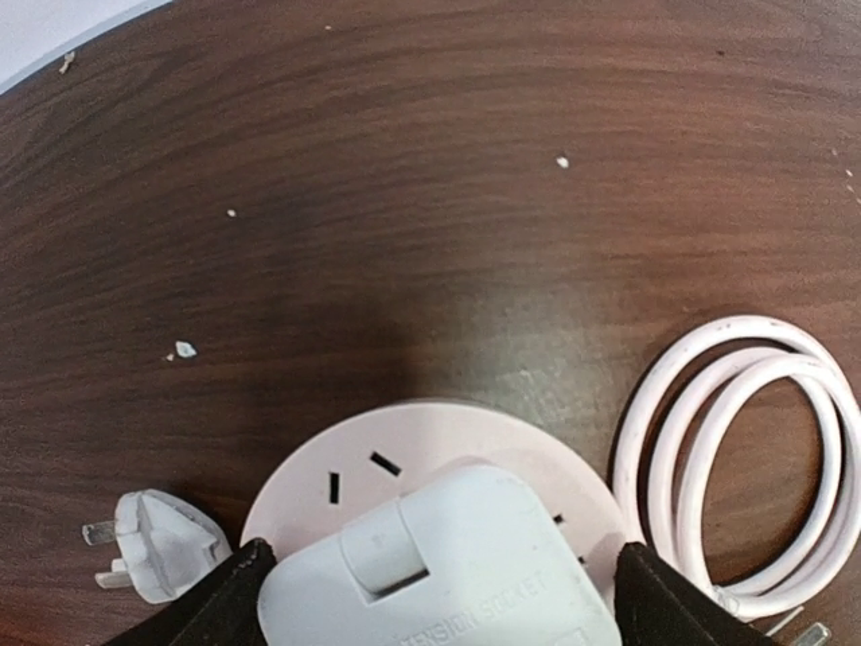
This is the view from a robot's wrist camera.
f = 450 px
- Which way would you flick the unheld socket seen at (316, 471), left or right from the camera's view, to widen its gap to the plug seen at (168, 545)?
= right
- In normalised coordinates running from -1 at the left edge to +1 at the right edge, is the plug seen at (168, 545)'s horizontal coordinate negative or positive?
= negative
